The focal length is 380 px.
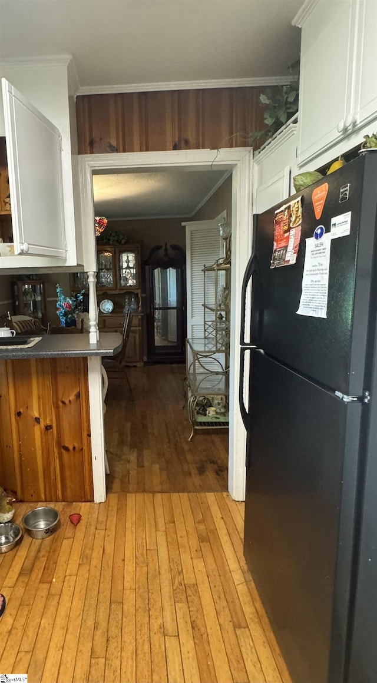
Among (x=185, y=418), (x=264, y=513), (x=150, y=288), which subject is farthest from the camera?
(x=150, y=288)

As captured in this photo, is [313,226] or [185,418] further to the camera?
[185,418]

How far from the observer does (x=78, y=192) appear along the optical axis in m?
2.10

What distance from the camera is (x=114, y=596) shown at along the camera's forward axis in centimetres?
170

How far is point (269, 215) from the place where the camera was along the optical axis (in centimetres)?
141

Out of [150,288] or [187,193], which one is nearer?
[187,193]

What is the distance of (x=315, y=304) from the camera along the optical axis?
1030mm

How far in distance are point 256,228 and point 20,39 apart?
1.34 metres

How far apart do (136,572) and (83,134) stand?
2.34 m

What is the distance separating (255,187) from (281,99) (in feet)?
1.46

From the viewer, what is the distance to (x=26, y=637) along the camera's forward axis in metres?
1.49

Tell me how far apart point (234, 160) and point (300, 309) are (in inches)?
53.5

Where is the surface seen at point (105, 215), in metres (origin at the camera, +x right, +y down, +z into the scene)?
(-1.32, -2.01, 6.00)

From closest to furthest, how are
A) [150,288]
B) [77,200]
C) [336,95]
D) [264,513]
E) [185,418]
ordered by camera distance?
1. [336,95]
2. [264,513]
3. [77,200]
4. [185,418]
5. [150,288]

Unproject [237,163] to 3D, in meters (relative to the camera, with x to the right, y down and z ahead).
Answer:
(0.28, -1.01, 2.14)

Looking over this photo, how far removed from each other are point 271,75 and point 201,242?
222cm

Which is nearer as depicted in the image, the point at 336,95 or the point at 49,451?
the point at 336,95

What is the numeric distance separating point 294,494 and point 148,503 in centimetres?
146

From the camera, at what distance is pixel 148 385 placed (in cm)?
515

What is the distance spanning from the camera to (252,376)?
1653 millimetres

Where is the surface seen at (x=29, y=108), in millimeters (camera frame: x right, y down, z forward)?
(-664, -973, 1568)

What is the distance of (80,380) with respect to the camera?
2.30 metres

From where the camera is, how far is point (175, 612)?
63.6 inches
